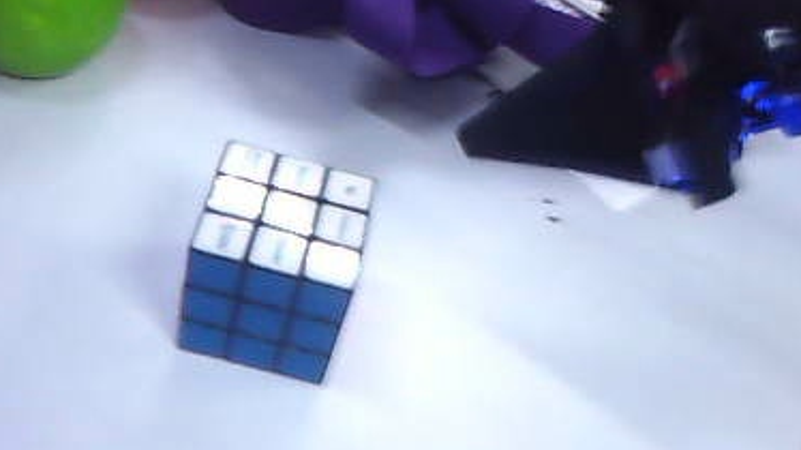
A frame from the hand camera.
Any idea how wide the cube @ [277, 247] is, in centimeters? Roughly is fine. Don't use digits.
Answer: Six centimetres.
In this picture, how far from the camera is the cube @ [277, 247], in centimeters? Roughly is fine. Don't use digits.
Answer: Thirty-two centimetres.
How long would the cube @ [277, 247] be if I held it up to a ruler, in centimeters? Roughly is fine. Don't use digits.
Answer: Eight centimetres.
